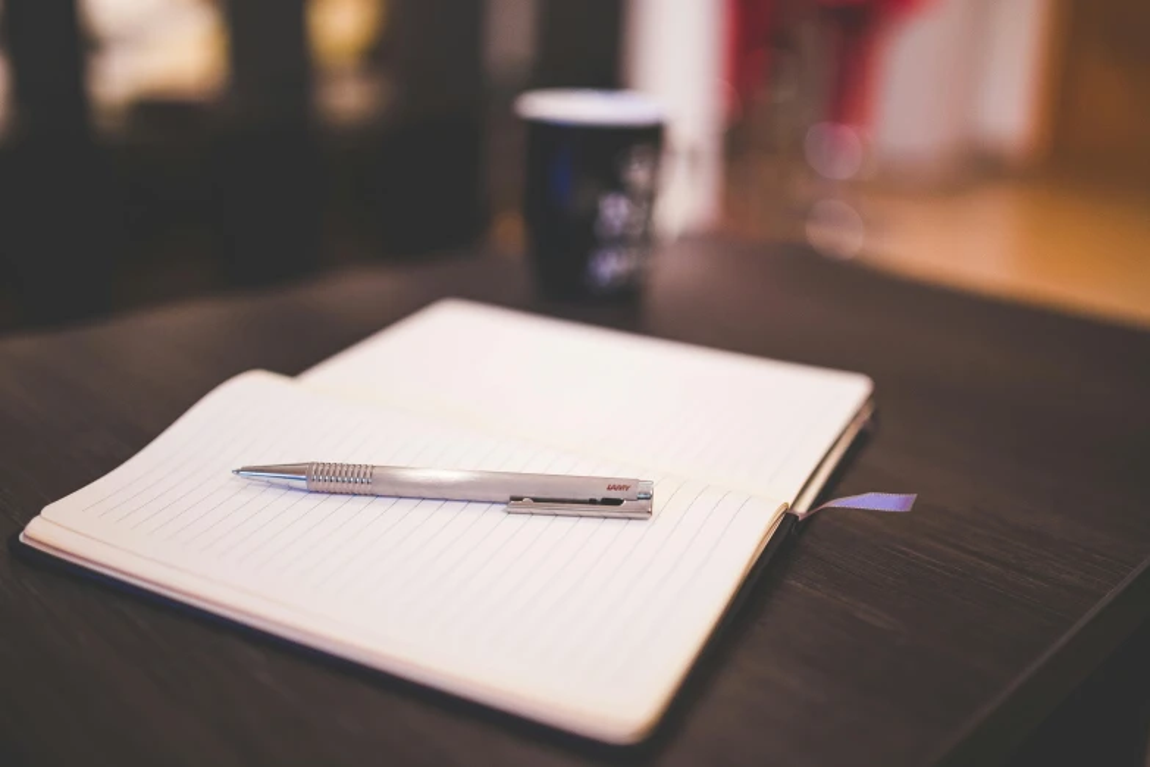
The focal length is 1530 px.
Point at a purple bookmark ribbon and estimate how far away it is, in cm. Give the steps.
Position in the image: (867, 503)
Opposite edges: (792, 510), (917, 497)
Size in pixels = sqrt((917 - 792)^2 + (510 - 497)^2) = 126 px
Physical size ≈ 4.3 cm
Distance = focal length * physical size / size in pixels = 1530 * 4.3 / 126 = 52.2 cm
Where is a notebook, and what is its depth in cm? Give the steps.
Position in the image: (456, 554)
Opposite edges: (21, 537), (832, 466)
Size in pixels = sqrt((832 - 21)^2 + (537 - 466)^2) = 814 px
Physical size ≈ 25.8 cm
Distance = focal length * physical size / size in pixels = 1530 * 25.8 / 814 = 48.5 cm
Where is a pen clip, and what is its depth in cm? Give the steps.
Position in the image: (582, 507)
Opposite edges: (507, 506), (651, 509)
Size in pixels = sqrt((651 - 507)^2 + (509 - 506)^2) = 144 px
Physical size ≈ 4.6 cm
Distance = focal length * physical size / size in pixels = 1530 * 4.6 / 144 = 48.9 cm
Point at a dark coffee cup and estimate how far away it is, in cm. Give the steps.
Position in the image: (591, 190)
Opposite edges: (589, 297), (591, 91)
Size in pixels = sqrt((591 - 589)^2 + (297 - 91)^2) = 206 px
Physical size ≈ 9.8 cm
Distance = focal length * physical size / size in pixels = 1530 * 9.8 / 206 = 72.8 cm
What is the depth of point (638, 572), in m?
0.464
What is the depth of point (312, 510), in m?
0.490
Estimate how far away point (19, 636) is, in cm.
43.9
